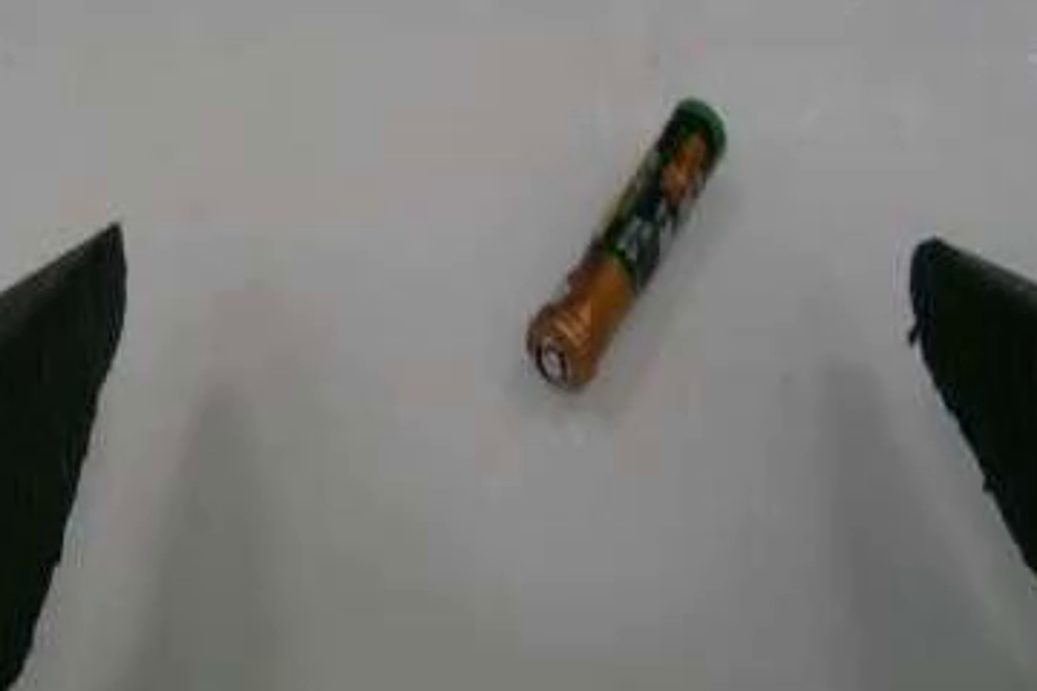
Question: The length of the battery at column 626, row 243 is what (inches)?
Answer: 1.7in

